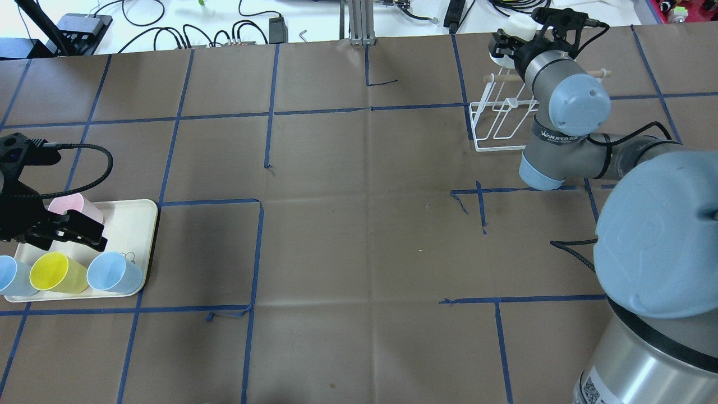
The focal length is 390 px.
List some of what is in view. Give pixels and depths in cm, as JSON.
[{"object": "black power adapter", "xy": [278, 32], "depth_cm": 119.3}, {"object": "aluminium frame post", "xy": [360, 12], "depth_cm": 97.5}]
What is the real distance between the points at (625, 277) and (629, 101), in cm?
86.1
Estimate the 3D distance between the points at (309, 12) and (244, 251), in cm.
81.3
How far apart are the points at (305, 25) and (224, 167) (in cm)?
56.9
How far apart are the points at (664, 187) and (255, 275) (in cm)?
72.7
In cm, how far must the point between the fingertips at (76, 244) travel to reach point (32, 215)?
12.6
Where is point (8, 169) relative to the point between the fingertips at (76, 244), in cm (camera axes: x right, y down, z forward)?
1.7, -10.7, -13.7
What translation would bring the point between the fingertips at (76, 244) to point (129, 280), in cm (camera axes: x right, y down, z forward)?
-1.3, 8.8, 16.2
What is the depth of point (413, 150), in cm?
92.9
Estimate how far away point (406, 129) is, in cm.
95.0
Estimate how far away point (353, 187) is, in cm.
89.5
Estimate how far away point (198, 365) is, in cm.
75.6
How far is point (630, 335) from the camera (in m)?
0.317
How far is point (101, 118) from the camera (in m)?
1.025
